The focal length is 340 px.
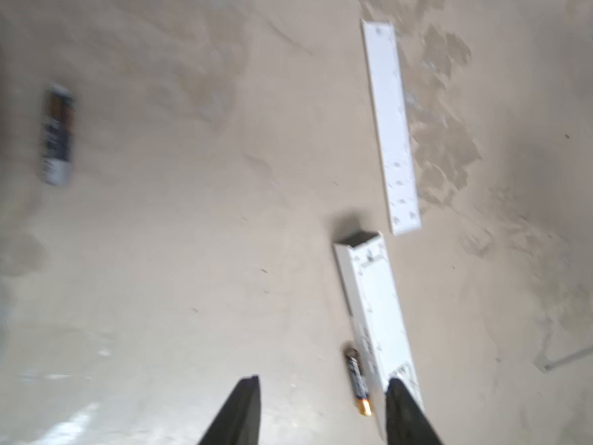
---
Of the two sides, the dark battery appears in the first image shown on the left.
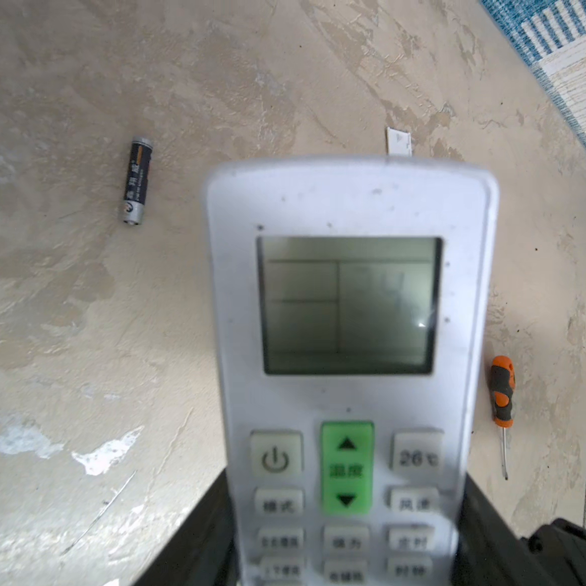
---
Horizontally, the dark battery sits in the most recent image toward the left.
